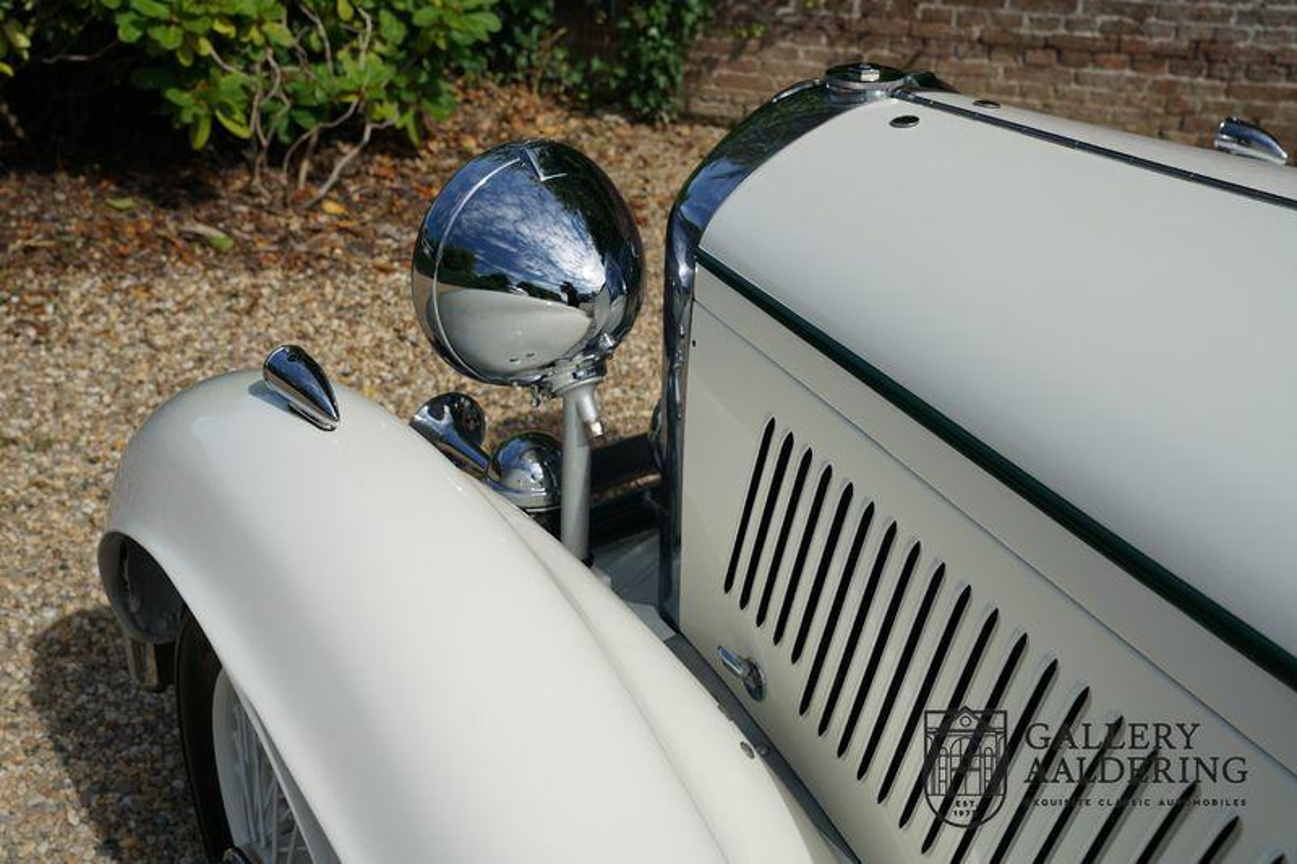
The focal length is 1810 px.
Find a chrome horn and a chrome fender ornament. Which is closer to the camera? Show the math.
Chrome horn: at (500, 469), depth ≈ 156.7 cm
Chrome fender ornament: at (302, 384), depth ≈ 134.9 cm
Depths: 134.9 < 156.7
Closer: chrome fender ornament
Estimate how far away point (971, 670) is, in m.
1.20
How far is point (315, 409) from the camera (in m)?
1.35
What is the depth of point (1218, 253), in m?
1.17
